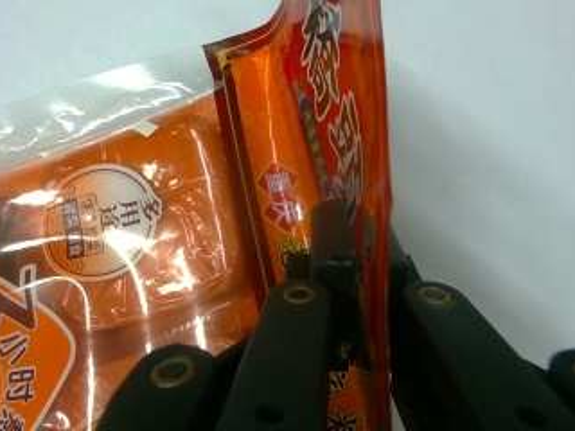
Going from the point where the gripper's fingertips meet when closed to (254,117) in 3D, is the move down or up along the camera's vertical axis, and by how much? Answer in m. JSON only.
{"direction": "up", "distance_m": 0.042}

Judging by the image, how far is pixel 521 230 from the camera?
145 mm

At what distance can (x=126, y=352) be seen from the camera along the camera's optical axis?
0.11 meters

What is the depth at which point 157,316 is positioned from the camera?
0.11m

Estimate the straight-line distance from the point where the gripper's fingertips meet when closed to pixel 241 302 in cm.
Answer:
3.4

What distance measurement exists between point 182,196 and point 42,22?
0.12 meters

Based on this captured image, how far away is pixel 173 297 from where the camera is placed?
116 millimetres

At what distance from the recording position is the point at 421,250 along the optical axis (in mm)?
144

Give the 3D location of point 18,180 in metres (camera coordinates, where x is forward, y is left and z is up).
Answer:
(0.128, 0.086, 0.011)

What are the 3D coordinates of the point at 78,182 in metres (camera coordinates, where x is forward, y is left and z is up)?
(0.126, 0.066, 0.011)

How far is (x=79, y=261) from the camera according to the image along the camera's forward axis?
117 millimetres

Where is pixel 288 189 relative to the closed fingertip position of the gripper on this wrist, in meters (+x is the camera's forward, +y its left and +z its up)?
(0.014, 0.013, 0.017)

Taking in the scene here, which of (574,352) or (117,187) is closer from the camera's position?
(574,352)

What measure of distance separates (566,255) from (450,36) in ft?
0.34

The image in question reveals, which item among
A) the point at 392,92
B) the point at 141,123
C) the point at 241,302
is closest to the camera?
the point at 241,302

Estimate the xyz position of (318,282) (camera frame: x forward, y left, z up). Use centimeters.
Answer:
(8.1, -0.7, -1.4)

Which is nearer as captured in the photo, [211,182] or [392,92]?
[211,182]

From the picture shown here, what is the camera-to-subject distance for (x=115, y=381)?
0.11m

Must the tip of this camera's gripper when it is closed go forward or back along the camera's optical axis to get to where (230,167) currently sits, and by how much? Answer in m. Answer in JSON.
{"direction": "forward", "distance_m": 0.021}

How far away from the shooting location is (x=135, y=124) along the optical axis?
0.14 meters

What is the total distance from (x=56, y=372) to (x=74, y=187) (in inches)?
2.15

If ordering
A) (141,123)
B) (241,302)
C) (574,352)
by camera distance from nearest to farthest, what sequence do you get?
(574,352) → (241,302) → (141,123)

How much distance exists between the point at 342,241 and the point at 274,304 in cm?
2.4

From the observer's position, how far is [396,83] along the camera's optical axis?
0.536 feet

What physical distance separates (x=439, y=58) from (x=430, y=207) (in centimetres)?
6.9

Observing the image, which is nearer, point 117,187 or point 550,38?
point 117,187

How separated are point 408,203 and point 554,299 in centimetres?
6.3
